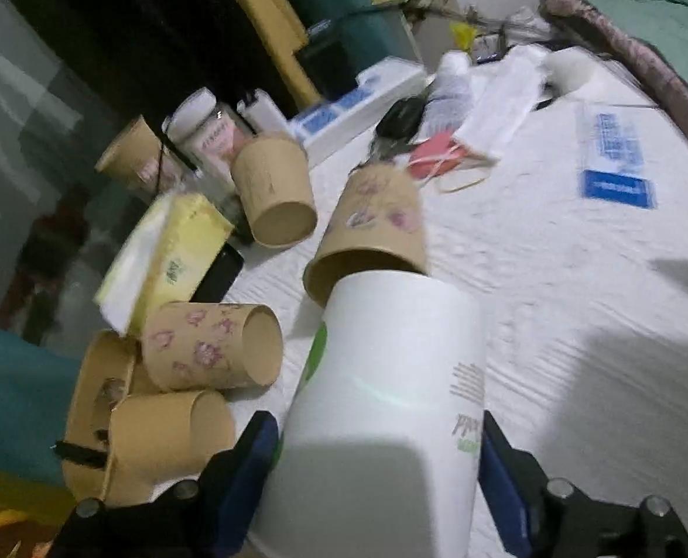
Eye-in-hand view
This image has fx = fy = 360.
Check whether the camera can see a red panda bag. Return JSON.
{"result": false}
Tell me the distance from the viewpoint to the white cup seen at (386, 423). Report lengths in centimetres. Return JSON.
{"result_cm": 7.8}
